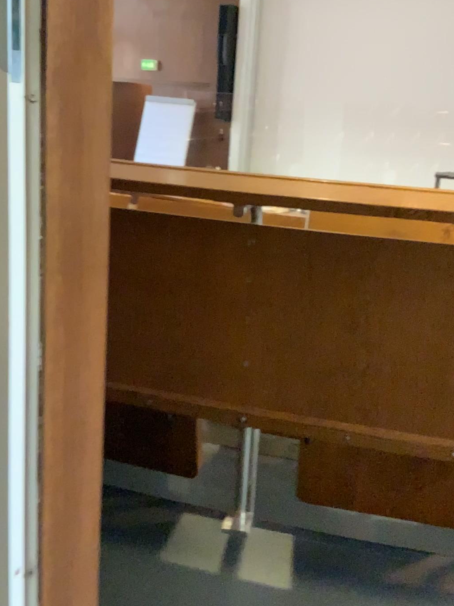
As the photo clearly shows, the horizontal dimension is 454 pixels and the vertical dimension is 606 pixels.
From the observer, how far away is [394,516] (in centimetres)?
171

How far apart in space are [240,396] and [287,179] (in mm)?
494

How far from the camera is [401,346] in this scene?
1417 millimetres

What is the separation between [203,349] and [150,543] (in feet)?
1.38

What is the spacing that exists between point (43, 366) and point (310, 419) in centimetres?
100

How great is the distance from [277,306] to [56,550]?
875mm

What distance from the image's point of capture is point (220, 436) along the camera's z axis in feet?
6.45

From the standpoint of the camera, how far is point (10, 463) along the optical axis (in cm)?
57

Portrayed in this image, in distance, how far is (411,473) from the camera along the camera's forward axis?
1.61 m

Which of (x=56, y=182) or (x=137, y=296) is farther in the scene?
(x=137, y=296)

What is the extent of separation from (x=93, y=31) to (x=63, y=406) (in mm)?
310

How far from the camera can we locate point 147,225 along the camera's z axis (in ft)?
4.82

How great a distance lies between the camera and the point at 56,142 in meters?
0.54

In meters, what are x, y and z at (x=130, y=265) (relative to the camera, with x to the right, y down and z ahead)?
(-0.21, -0.08, 1.52)

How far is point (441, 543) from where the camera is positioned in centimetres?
201

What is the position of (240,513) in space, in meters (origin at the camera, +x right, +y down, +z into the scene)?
(0.03, 0.48, 1.65)

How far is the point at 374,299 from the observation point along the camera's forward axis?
4.58 ft

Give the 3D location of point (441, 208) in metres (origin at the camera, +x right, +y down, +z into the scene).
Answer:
(0.36, -0.16, 1.19)

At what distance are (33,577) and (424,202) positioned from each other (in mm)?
853
